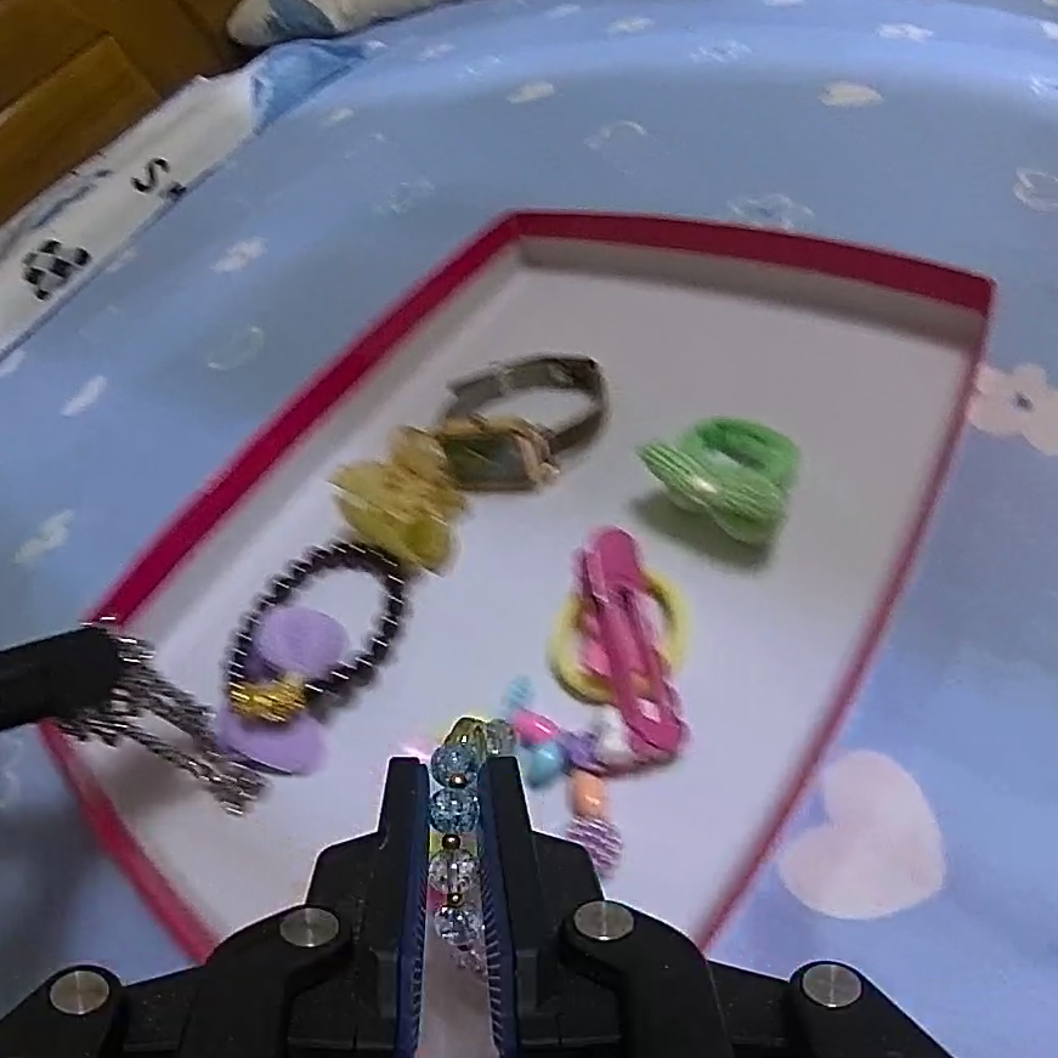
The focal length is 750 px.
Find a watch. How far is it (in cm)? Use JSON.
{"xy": [491, 452], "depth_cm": 23.4}
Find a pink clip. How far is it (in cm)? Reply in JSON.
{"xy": [612, 583], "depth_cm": 18.3}
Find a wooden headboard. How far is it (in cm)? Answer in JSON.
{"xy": [46, 24], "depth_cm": 81.6}
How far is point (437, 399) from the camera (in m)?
0.29
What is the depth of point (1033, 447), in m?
0.17
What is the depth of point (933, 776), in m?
0.14
